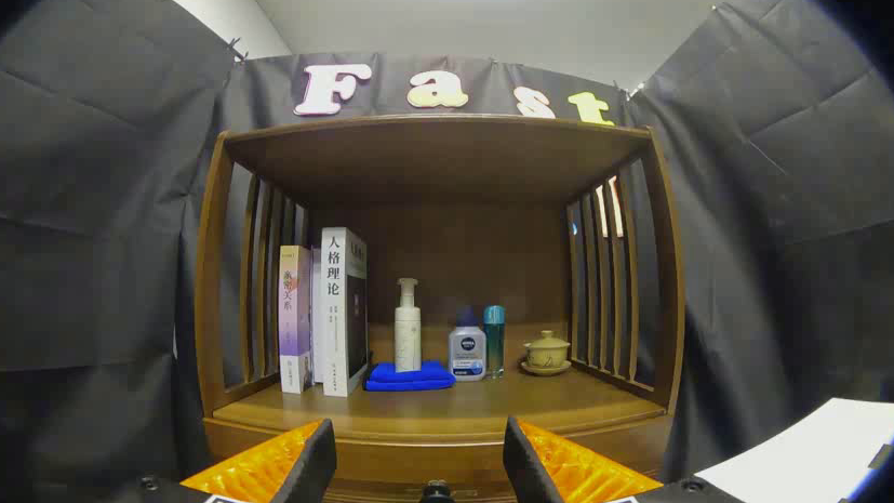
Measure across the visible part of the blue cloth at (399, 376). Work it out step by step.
Real size ≈ 12.5 cm
Endpoints: (367, 378), (451, 374)
Size in pixels = √((451 - 367)² + (378 - 374)²) = 84 px
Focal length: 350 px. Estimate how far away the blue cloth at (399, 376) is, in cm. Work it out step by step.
Depth = focal length · real size / size in pixels = 350 · 12.5 / 84 = 52.1 cm
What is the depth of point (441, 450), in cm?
30.9
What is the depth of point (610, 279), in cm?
51.3
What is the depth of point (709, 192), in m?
0.903
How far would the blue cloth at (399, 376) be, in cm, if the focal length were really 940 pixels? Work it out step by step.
Depth = focal length · real size / size in pixels = 940 · 12.5 / 84 = 139.9 cm
